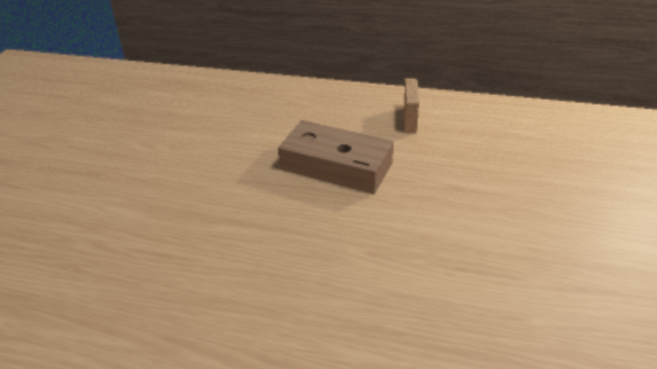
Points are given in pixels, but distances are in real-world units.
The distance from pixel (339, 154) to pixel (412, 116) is 11.8 centimetres.
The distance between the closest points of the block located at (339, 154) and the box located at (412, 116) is 6.0 centimetres.
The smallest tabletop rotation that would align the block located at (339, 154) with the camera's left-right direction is 24 degrees.
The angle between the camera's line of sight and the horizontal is 40 degrees.
